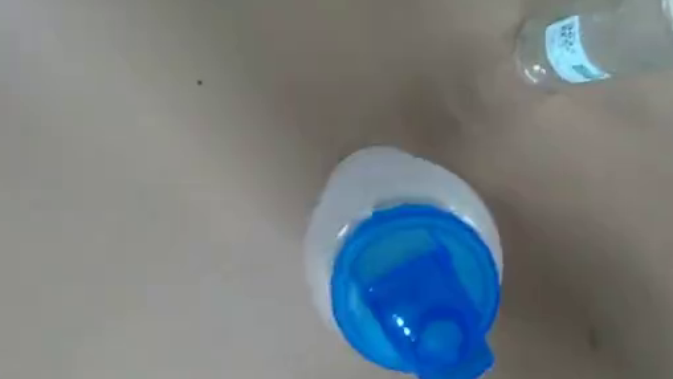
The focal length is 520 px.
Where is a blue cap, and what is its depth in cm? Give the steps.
Position in the image: (415, 276)
Edge pixels: (340, 248), (488, 329)
Size in the image = √((488 - 340)² + (329 - 248)²) = 169 px
Actual size ≈ 6.0 cm
Depth = focal length · actual size / size in the image = 520 · 6.0 / 169 = 18.5 cm
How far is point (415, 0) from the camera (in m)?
0.387
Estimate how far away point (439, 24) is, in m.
0.392
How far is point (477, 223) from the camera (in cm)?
20.9
